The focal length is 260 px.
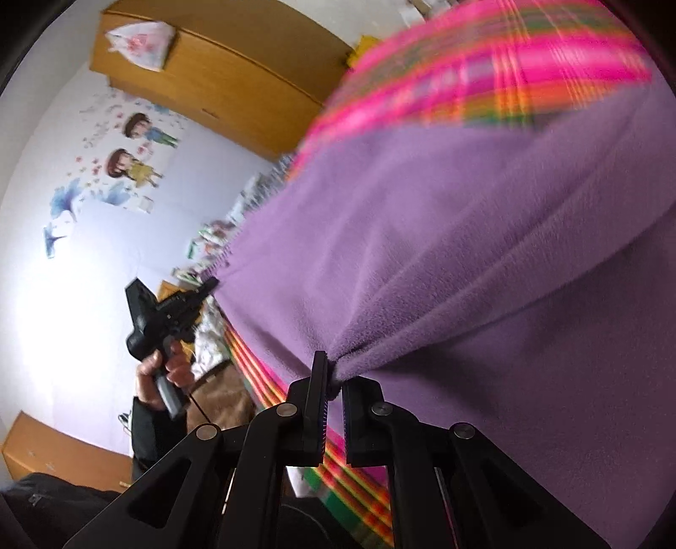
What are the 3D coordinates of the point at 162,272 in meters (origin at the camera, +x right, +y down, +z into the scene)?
(-1.111, -0.111, 1.388)

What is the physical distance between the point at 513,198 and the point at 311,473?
0.207 meters

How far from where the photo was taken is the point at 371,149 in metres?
0.200

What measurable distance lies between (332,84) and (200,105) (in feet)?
2.265

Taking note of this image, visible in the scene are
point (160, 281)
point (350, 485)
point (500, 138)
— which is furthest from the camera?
point (160, 281)

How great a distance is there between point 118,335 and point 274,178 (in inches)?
58.78

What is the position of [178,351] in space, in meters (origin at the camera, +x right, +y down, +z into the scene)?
(-0.247, 0.096, 0.342)

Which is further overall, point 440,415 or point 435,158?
point 435,158

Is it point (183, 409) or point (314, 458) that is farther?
point (183, 409)

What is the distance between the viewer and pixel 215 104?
0.968 meters

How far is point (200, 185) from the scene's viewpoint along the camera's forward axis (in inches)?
57.02

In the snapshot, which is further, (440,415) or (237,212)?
(237,212)

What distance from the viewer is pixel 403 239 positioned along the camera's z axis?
0.472 ft

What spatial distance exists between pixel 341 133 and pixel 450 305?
1.066ft

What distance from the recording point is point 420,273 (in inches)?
4.76

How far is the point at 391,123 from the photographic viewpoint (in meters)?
0.237

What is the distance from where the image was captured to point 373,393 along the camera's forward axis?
0.301ft

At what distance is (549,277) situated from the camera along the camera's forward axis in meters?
0.081

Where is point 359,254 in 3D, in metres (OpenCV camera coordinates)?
(0.015, -0.024, 0.172)

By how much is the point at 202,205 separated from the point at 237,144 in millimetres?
508

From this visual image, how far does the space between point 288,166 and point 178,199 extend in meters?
1.179

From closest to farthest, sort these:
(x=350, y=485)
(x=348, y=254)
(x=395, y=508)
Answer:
(x=395, y=508), (x=350, y=485), (x=348, y=254)

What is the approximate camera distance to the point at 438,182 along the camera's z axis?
0.137 metres
